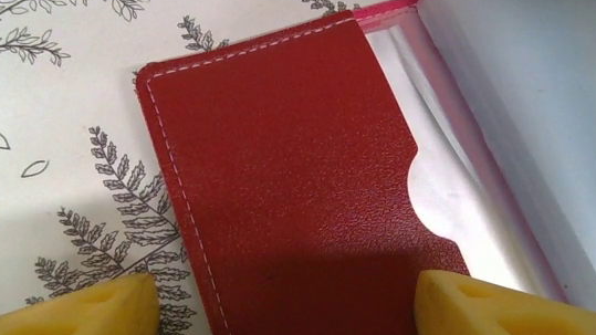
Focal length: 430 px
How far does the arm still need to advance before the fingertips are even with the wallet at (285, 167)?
19 mm ahead.
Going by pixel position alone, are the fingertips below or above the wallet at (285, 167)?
The fingertips appear below the wallet at (285, 167) in the photo.
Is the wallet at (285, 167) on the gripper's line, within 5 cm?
Yes
